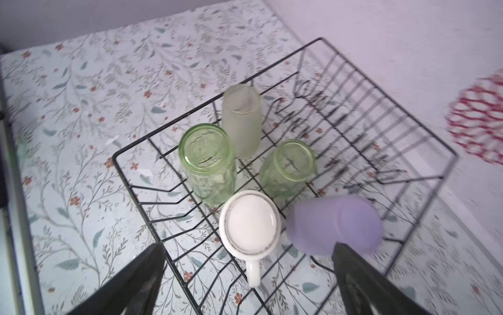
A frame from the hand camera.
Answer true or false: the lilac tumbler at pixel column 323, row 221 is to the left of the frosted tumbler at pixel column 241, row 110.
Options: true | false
false
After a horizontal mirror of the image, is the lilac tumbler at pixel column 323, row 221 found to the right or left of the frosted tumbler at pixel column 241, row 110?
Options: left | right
left
